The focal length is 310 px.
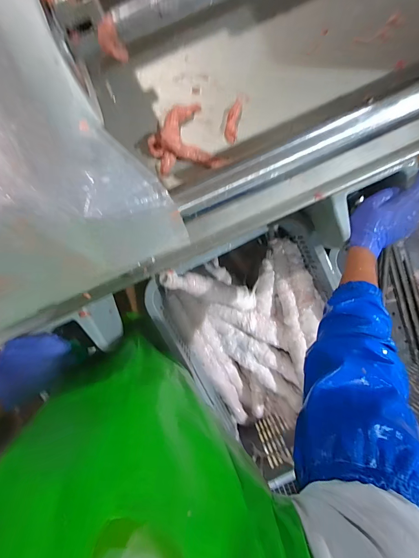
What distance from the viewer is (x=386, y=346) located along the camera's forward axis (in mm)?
397

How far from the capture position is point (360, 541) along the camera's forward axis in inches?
7.80

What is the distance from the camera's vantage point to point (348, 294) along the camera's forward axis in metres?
0.461

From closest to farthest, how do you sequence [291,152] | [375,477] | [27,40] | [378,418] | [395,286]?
[27,40]
[375,477]
[378,418]
[291,152]
[395,286]

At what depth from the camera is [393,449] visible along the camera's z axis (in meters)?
0.273

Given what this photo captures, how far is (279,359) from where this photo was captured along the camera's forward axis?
0.756m

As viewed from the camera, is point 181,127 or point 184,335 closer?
point 181,127

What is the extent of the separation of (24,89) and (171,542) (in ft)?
0.945

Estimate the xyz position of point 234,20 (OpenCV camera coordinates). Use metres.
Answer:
(0.035, -0.356, 0.427)

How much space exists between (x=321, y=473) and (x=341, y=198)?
38.5cm

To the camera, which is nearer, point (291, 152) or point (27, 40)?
point (27, 40)

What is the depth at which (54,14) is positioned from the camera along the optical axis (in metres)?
0.271

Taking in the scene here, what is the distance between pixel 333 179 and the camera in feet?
1.521

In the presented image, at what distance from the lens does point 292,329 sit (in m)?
0.698

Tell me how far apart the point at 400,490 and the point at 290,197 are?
37.0cm

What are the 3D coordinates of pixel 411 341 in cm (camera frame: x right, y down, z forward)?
(61.0, 18.9, 93.8)

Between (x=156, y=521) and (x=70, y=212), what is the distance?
0.669 feet

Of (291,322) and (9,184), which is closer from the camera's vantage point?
(9,184)

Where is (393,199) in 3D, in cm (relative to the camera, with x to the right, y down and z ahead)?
(29.4, -12.7, 49.4)

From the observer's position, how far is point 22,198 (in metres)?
0.174

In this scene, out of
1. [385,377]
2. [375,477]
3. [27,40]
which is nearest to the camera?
[27,40]

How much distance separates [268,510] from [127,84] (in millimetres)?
509

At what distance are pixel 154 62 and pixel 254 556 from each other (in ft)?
1.762
